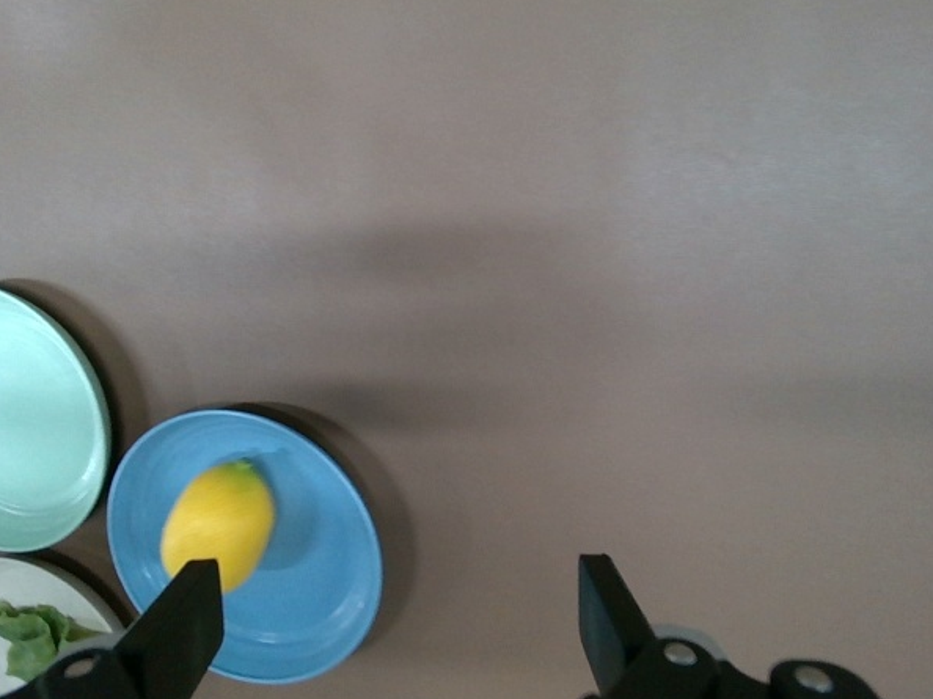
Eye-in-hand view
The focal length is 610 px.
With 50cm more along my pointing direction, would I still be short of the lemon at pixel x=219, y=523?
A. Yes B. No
B
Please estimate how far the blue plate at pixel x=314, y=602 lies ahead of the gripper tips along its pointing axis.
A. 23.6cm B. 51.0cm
A
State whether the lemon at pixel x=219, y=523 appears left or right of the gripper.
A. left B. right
A
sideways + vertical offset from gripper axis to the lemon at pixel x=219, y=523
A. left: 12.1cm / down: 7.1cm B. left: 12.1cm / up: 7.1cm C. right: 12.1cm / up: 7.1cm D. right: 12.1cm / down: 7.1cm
A
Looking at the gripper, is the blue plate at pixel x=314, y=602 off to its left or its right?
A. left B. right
A
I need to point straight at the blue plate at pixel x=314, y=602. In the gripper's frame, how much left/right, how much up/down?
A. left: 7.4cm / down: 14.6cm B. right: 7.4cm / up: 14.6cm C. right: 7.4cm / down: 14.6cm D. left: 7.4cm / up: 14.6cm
A
